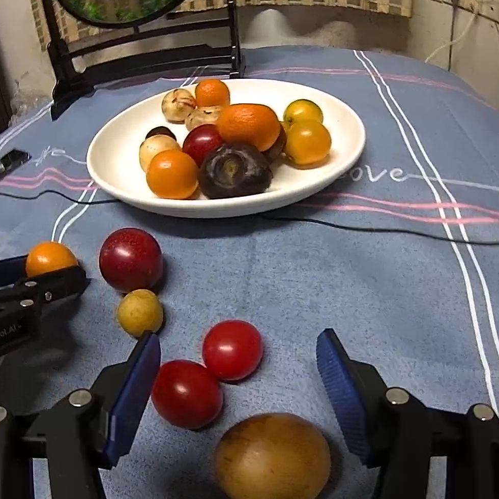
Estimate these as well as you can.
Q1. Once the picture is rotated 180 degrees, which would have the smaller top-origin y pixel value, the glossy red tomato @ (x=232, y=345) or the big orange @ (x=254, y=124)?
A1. the glossy red tomato

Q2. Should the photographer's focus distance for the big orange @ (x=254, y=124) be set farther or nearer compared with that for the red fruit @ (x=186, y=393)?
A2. farther

